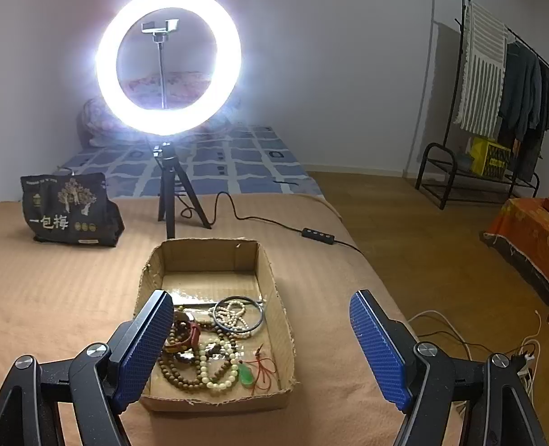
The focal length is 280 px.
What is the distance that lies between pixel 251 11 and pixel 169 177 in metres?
1.40

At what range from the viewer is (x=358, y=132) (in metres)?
1.82

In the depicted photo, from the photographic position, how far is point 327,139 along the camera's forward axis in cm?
180.6

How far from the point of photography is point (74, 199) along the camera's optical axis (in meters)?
0.44

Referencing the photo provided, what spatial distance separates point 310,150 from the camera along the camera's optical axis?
1826 mm

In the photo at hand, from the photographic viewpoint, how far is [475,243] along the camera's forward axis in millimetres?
1268

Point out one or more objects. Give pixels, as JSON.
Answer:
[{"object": "tan bedspread", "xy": [19, 303]}]

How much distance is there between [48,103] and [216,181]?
0.77 meters

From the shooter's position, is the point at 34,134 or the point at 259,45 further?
the point at 259,45

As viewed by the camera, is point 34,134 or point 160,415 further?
point 34,134

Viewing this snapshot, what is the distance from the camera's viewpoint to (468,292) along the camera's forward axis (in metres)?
0.94

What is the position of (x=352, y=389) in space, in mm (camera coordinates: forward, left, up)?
(293, -100, -207)

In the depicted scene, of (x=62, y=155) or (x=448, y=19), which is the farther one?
(x=448, y=19)

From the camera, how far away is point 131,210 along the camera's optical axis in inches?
24.00

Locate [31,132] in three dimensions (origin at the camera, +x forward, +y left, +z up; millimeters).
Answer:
(661, 852, 318)

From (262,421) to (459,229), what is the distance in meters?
1.61

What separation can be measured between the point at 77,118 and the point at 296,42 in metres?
1.29

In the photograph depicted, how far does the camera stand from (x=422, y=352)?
0.239ft
